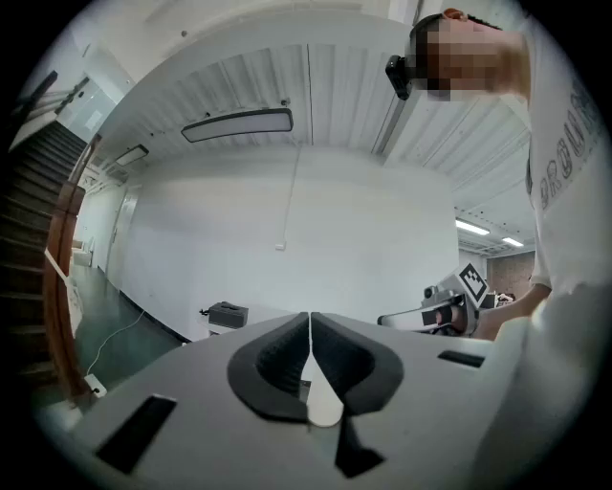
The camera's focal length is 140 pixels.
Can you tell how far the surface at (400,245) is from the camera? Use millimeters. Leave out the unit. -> 1245
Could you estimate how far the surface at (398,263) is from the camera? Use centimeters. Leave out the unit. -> 121.5
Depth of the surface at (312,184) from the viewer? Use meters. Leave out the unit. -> 1.422
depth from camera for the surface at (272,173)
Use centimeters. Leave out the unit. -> 148.4
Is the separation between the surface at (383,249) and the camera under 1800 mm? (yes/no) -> yes
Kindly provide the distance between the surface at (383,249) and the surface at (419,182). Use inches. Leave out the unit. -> 38.5
